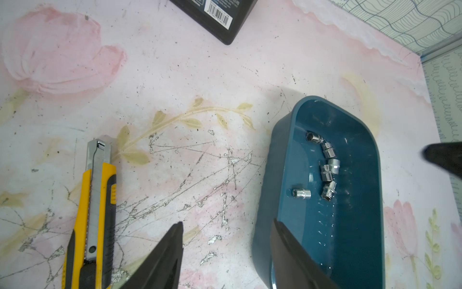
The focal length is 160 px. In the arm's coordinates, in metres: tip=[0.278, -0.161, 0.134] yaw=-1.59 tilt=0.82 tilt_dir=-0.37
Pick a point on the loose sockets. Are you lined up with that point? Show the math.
Loose sockets: at (327, 165)
Going straight down, the gripper lands at: (194, 211)
Gap right in the image ≈ 0.219 m
Gap up in the image ≈ 0.064 m
Image right, in the arm's axes = (cos(yaw), sin(yaw)) = (cos(-1.59), sin(-1.59)) = (-0.019, -1.000)
Image up, in the arm's axes = (-sin(yaw), cos(yaw)) = (1.000, -0.019)
Move = gap right × image right + gap up × image up = 0.219 × (-0.019, -1.000) + 0.064 × (1.000, -0.019) = (0.060, -0.220) m
New position = tip + move = (0.278, -0.161) + (0.060, -0.220) = (0.338, -0.381) m
Length of the move = √(0.060² + (-0.220)²) = 0.228 m
Lined up (within 0.02 m)? 0.228 ≥ 0.02, so no
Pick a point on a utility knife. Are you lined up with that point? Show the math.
Utility knife: at (97, 200)
Going straight down, the gripper lands at: (194, 211)
Gap right in the image ≈ -0.098 m
Gap up in the image ≈ 0.014 m
Image right, in the arm's axes = (cos(yaw), sin(yaw)) = (cos(-1.59), sin(-1.59)) = (-0.019, -1.000)
Image up, in the arm's axes = (-sin(yaw), cos(yaw)) = (1.000, -0.019)
Move = gap right × image right + gap up × image up = -0.098 × (-0.019, -1.000) + 0.014 × (1.000, -0.019) = (0.016, 0.098) m
New position = tip + move = (0.278, -0.161) + (0.016, 0.098) = (0.294, -0.063) m
Length of the move = √(0.016² + 0.098²) = 0.099 m
Lined up (within 0.02 m)? 0.099 ≥ 0.02, so no
